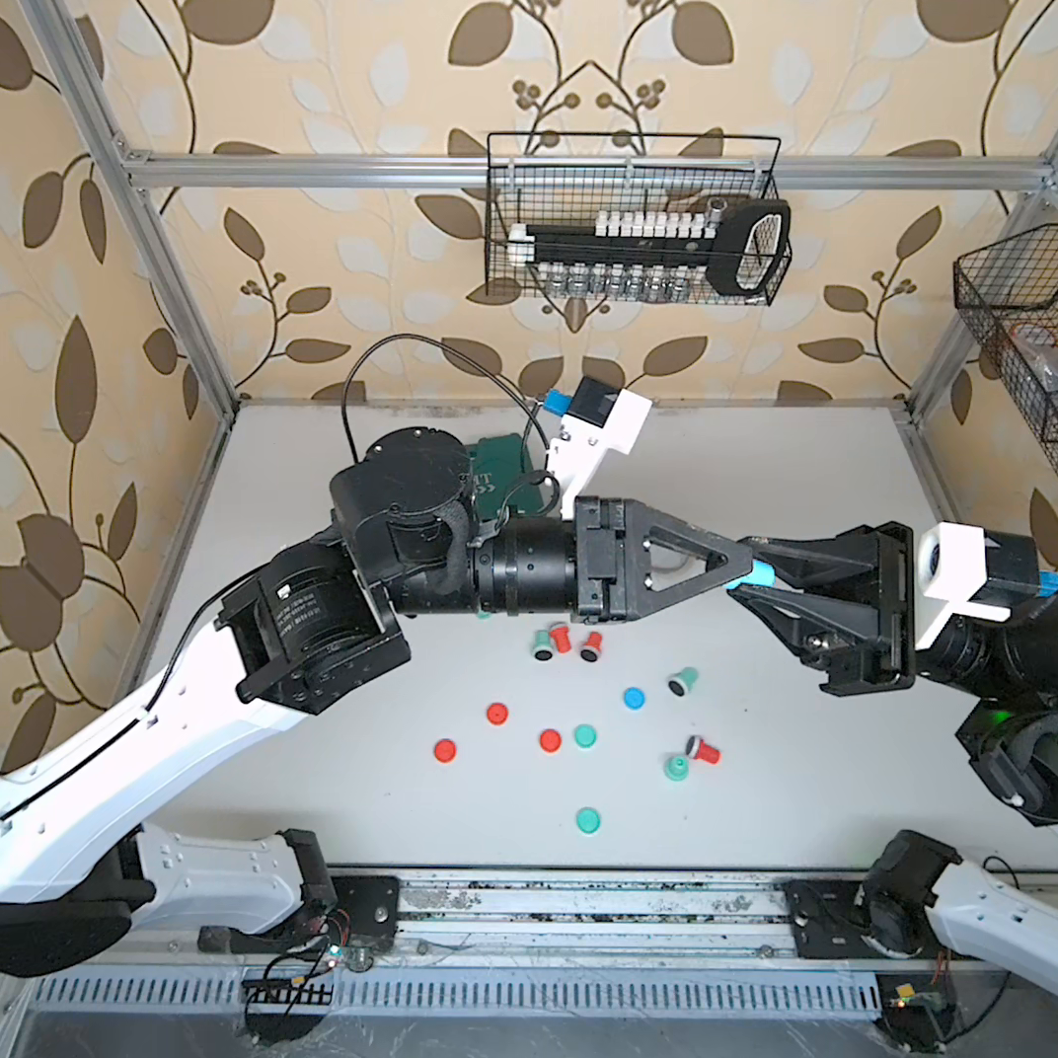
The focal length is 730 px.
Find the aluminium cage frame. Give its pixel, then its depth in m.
(1047, 174), 0.919 m
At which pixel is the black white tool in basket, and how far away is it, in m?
(743, 249), 0.853 m
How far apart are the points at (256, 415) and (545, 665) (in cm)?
67.6
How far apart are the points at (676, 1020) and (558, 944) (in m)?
0.129
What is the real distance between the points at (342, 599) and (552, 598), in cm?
11.5
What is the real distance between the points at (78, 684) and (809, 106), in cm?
113.0
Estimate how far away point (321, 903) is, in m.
0.652
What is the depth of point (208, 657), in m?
0.400
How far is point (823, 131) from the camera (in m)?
0.906
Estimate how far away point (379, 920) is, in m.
0.749
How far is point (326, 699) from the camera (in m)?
0.393
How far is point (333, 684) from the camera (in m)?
0.387
